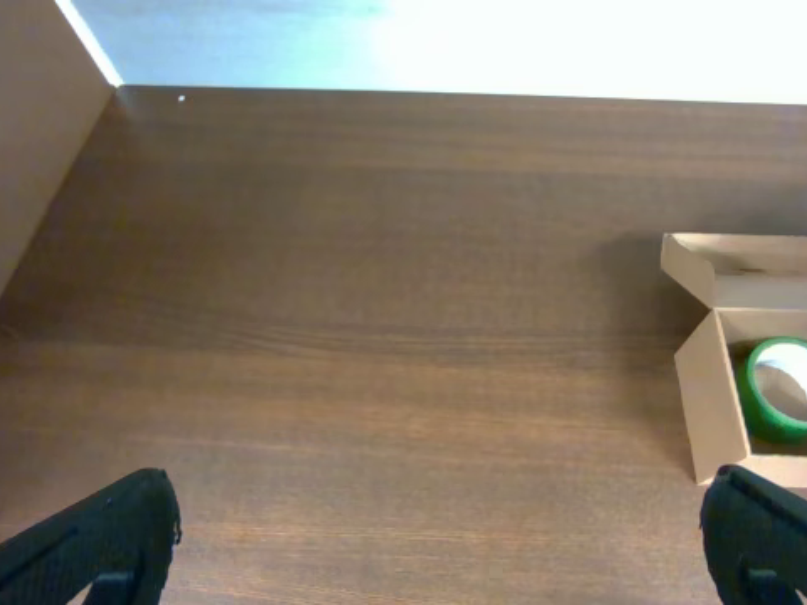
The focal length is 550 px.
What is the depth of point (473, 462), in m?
0.52
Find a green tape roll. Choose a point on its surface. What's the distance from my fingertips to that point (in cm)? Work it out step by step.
Where the fingertips would meet: pixel (445, 497), depth ~ 9.5 cm
Green tape roll: pixel (794, 355), depth ~ 51.8 cm
Forward = object depth - fingertip depth = 51.8 - 9.5 = 42.3 cm
Right of the fingertips ~ 32.9 cm
Down from the fingertips ~ 1.5 cm
Total distance = sqrt(forward**2 + right**2 + down**2) = sqrt(42.3**2 + 32.9**2 + 1.5**2) = 53.6 cm
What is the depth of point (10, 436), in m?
0.54
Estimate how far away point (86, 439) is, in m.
0.53
